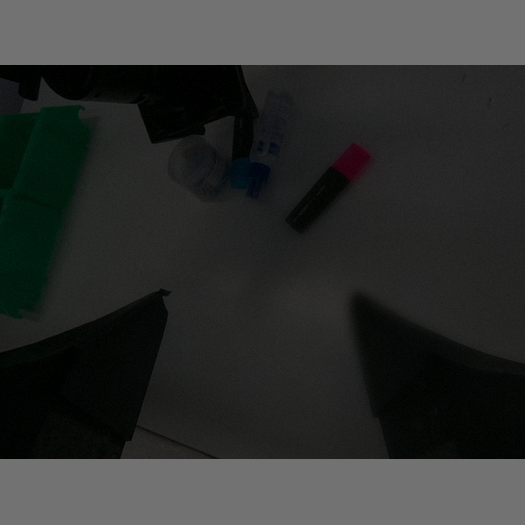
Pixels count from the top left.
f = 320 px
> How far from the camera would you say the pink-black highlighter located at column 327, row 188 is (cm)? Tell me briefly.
Maybe 32.3 cm.
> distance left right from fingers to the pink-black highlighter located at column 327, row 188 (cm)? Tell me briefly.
Maybe 6.2 cm to the right.
